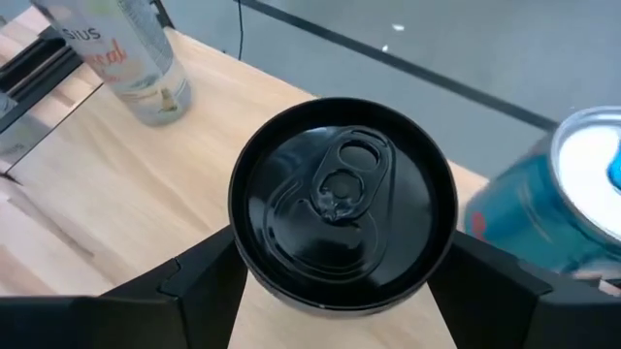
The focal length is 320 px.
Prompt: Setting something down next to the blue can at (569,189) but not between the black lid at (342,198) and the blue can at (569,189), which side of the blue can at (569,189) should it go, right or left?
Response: right

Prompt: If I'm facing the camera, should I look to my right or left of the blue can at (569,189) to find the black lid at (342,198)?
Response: right

